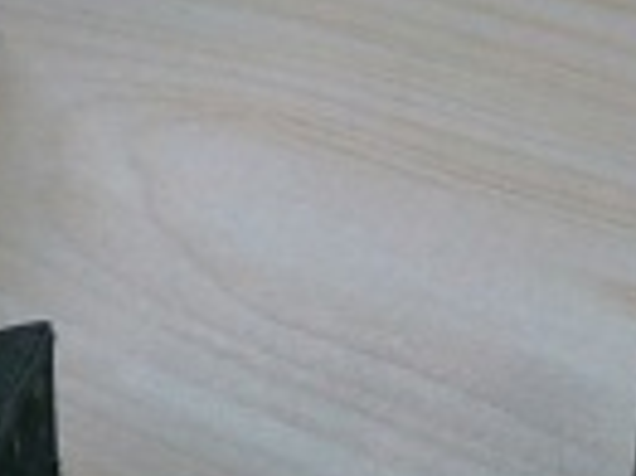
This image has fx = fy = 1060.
(1) Can you tell if the spot at pixel <453, 41> is more than 10 centimetres away from the camera?
Solution: yes
(2) How far is the spot at pixel <628, 89> away from the spot at pixel <453, 41>? (Unit: centimeters) Round it. Leave out the unit.
Solution: 3
(3) What's the depth to the spot at pixel <2, 12>? (Unit: centimeters) Round it. Leave out the unit.
Solution: 17
(4) The spot at pixel <580, 143> closer than 38 centimetres to the lens?
Solution: yes
(5) Along the viewing direction, how far away is the spot at pixel <245, 191>? (Unit: centimeters) Round it. Leave out the unit.
Solution: 15
(6) camera to the spot at pixel <216, 26> distance pls
(Unit: centimeters) Round it. Leave out the unit.
Solution: 17
(7) What's the depth to the spot at pixel <628, 89>? (Unit: centimeters) Round it. Leave out the unit.
Solution: 16
(8) How far away from the viewer does the spot at pixel <575, 31> sit? (Unit: centimeters) Round it. Leave out the unit.
Solution: 17
